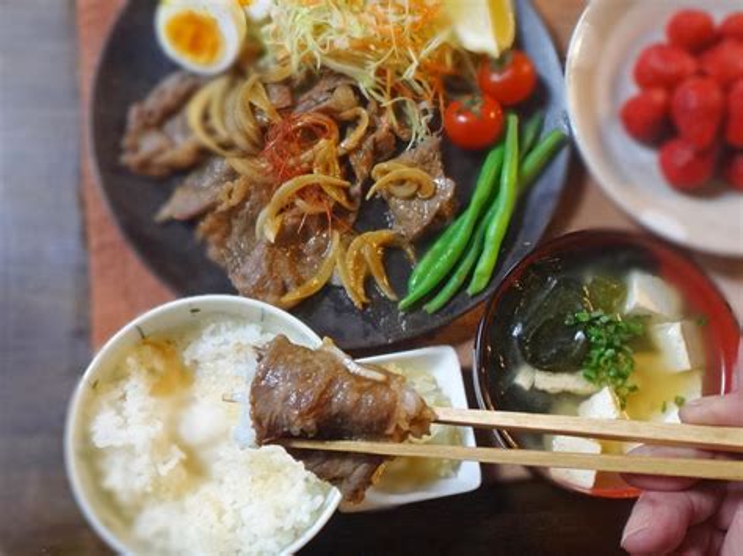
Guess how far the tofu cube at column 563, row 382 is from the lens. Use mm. 560
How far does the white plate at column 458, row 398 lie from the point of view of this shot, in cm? 54.2
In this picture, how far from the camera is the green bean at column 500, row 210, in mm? 567
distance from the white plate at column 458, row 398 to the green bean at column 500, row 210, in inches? 3.8
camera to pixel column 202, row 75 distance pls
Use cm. 52.0
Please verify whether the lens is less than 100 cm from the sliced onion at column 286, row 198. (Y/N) Y.
